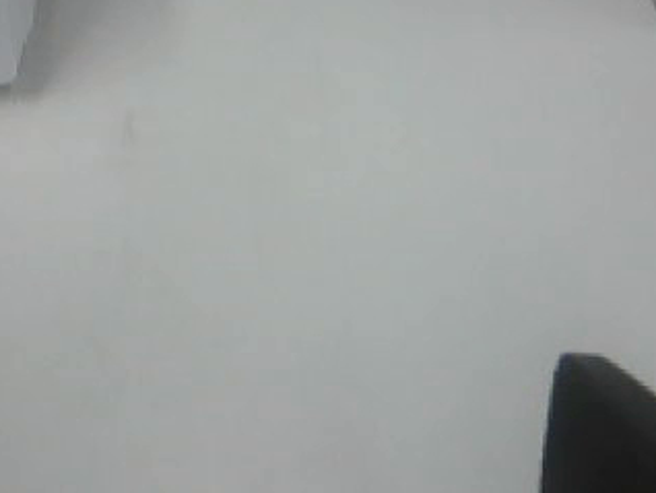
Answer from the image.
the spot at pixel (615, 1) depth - 60.1 centimeters.
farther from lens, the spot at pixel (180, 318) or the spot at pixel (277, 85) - The spot at pixel (277, 85).
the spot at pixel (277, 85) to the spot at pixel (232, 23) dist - 5.7 centimeters.
